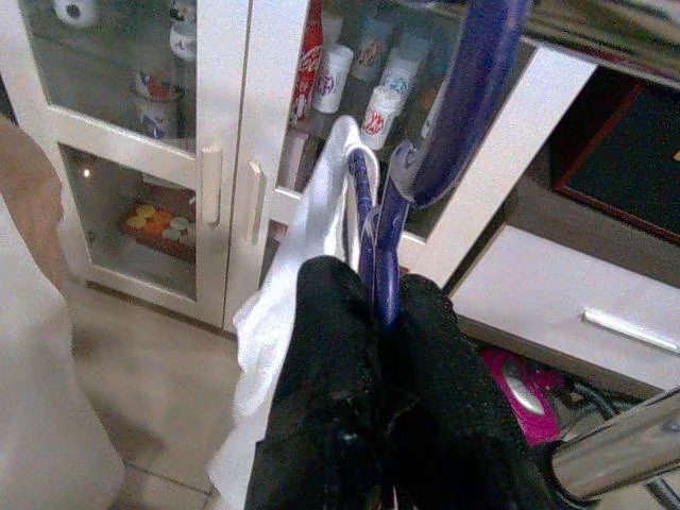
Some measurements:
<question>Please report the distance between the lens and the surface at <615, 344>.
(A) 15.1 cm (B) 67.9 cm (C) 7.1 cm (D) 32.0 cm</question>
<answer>(B)</answer>
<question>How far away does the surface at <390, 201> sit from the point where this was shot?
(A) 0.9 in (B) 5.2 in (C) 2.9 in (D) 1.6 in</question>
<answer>(C)</answer>
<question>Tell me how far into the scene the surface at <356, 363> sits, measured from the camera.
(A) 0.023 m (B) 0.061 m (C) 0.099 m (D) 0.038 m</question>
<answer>(B)</answer>
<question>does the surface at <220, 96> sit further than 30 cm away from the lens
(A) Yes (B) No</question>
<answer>(A)</answer>
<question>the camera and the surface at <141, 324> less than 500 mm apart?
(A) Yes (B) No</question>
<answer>(B)</answer>
